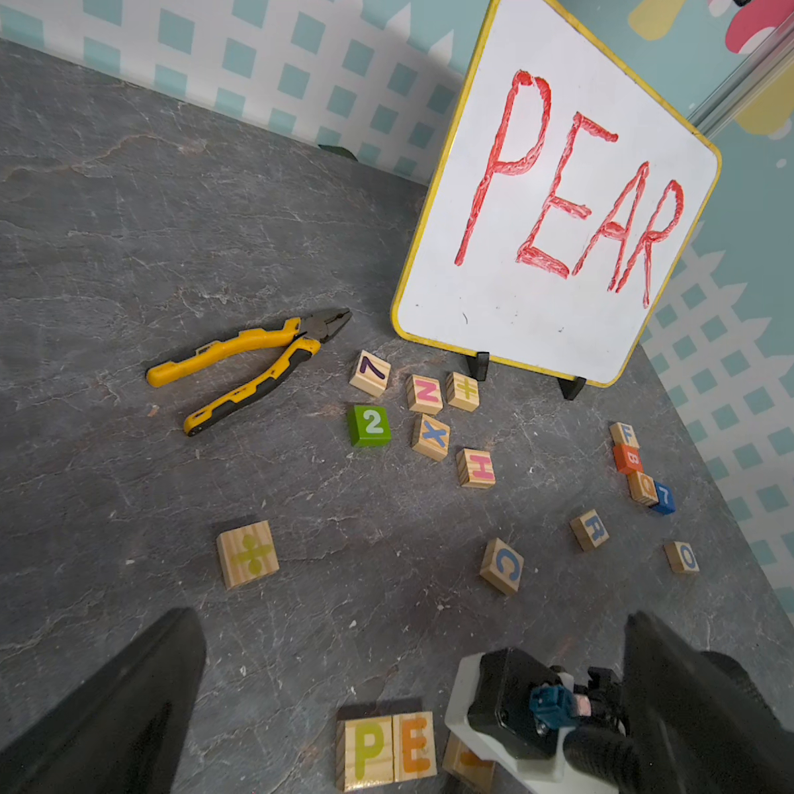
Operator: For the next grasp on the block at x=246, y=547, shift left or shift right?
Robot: Left.
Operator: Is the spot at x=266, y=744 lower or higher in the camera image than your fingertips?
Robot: Lower.
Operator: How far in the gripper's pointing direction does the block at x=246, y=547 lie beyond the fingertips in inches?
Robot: Approximately 5.4 inches.
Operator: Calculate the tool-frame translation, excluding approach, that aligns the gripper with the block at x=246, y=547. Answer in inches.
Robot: Left by 3.9 inches, down by 4.6 inches.
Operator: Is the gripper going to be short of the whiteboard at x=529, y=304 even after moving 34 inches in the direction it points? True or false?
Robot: False.
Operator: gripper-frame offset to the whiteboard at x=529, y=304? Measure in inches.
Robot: Right by 5.0 inches, down by 2.0 inches, forward by 15.3 inches.
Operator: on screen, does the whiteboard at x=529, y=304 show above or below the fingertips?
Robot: Above.
